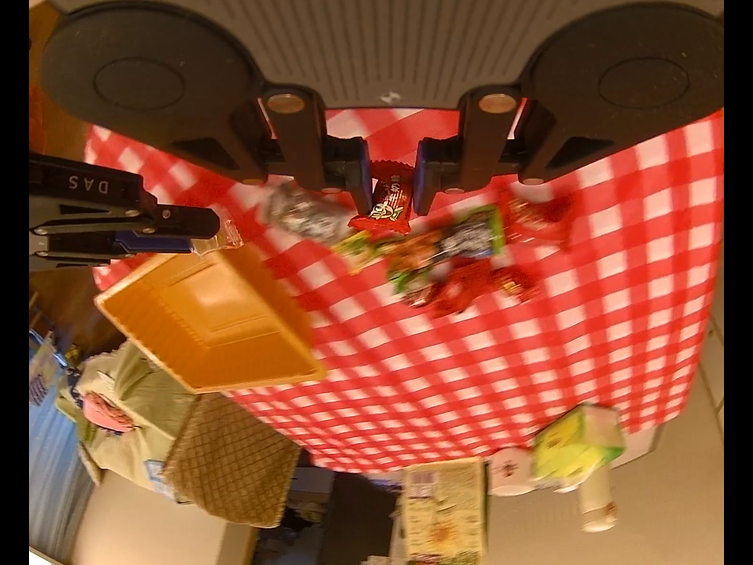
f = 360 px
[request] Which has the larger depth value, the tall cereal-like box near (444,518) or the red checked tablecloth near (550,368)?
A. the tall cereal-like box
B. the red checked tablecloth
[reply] A
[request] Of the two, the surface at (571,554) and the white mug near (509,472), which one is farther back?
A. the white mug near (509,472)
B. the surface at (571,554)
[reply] B
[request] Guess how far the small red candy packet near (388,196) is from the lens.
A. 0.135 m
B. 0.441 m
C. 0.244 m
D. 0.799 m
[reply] A
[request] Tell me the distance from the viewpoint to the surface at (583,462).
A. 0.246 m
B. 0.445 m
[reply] B
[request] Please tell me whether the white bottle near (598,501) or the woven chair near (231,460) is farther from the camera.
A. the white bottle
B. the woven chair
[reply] B
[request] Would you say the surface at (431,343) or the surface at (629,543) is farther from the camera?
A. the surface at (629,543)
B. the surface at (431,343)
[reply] A
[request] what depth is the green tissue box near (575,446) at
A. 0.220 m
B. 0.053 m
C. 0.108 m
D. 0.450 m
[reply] D
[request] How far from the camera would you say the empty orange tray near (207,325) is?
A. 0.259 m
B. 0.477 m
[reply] B
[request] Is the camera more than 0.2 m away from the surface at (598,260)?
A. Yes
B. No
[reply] A
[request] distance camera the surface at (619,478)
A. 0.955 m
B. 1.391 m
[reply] A
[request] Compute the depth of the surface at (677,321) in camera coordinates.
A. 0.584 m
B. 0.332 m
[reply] B
